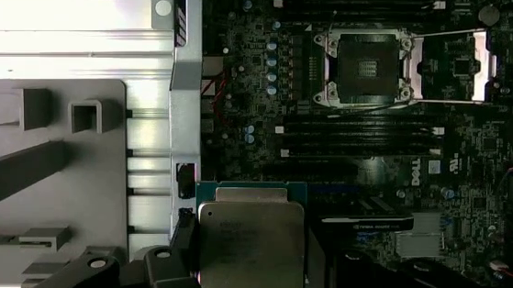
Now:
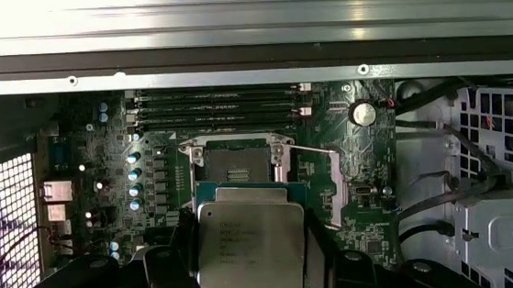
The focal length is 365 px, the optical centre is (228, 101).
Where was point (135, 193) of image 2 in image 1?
[273, 78]
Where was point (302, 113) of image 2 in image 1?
[435, 7]
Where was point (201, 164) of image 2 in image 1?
[335, 55]
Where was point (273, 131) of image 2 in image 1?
[401, 28]
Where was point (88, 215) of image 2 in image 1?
[228, 96]
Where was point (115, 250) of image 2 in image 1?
[250, 133]
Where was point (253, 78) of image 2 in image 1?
out of view
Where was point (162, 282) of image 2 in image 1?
on the gripper
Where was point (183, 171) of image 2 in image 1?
[316, 61]
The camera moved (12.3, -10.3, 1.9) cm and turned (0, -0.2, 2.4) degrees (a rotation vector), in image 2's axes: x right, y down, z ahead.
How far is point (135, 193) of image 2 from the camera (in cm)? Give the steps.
In image 1: (273, 78)
Lens distortion: small
Corrected for the turn = (273, 78) rotated by (0, 0.2, -2.4) degrees = (273, 76)
Parallax in x = 273 - 135 = 138 px
Pixels from centre = 273 - 228 = 45 px
Depth = (focal length * move right - pixels from centre * move ahead) / parallax = (365 * 12.3 - 45 * 1.9) / 138 = (4489.5 - 85.5) / 138 = 4404 / 138 = 31.9 cm
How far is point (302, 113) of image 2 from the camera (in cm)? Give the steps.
In image 1: (435, 7)
Lens distortion: small
Corrected for the turn = (435, 7) rotated by (0, 0.2, -2.4) degrees = (433, -2)
Parallax in x = 433 - 302 = 131 px
Pixels from centre = 433 - 228 = 205 px
Depth = (focal length * move right - pixels from centre * move ahead) / parallax = (365 * 12.3 - 205 * 1.9) / 131 = (4489.5 - 389.5) / 131 = 4100 / 131 = 31.3 cm
